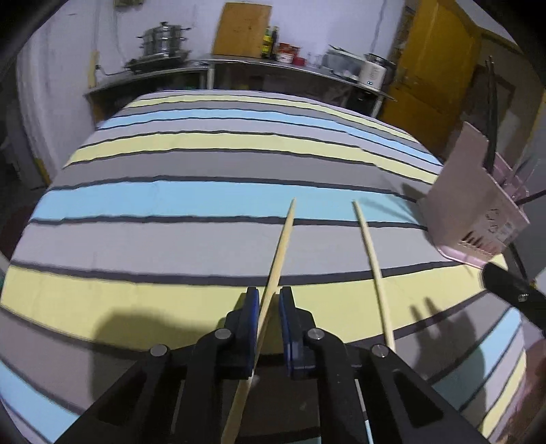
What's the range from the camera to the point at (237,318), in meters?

Approximately 0.093 meters.

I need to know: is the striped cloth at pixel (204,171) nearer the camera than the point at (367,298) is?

Nope.

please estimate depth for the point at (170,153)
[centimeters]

Approximately 20.3 centimeters.

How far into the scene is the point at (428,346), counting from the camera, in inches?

Approximately 4.6 inches.

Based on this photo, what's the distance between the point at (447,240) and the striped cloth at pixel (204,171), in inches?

Approximately 10.9 inches.

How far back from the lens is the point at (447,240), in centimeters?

Approximately 17.6 centimeters.

